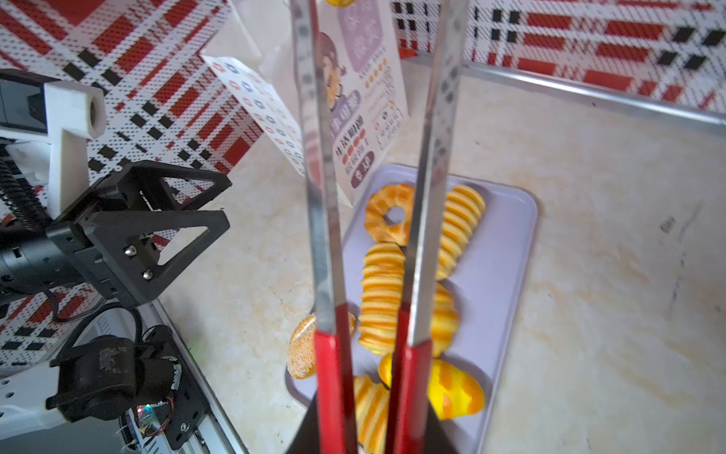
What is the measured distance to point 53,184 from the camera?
0.189m

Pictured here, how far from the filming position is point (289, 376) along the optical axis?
403 millimetres

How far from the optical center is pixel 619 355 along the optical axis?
11.54 inches

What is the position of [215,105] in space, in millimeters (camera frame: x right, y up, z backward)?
(-341, 264, -623)

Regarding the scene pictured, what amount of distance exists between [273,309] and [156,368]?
0.619 ft

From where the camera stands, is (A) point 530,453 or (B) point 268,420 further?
(B) point 268,420

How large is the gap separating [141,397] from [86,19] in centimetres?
55.6

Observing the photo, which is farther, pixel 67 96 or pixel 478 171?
pixel 478 171

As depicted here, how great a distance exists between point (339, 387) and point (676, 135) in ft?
1.844

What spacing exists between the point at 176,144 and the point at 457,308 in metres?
0.653

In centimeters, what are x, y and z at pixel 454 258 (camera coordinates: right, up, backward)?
(12.6, -4.0, -36.4)

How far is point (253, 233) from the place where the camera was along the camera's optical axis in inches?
21.33

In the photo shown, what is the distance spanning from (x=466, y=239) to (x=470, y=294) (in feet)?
0.231

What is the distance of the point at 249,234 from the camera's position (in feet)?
1.783

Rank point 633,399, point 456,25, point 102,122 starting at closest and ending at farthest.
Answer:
1. point 456,25
2. point 102,122
3. point 633,399

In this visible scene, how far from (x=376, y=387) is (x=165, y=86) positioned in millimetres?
646

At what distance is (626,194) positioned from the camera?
13.91 inches

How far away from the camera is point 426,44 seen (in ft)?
2.002

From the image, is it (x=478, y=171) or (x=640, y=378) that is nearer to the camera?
(x=640, y=378)

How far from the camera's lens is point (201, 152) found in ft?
2.121

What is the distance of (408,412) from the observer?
57 millimetres

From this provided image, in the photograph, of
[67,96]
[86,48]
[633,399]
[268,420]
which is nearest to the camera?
[67,96]

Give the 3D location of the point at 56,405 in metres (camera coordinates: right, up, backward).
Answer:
(-0.353, -0.192, -0.317)
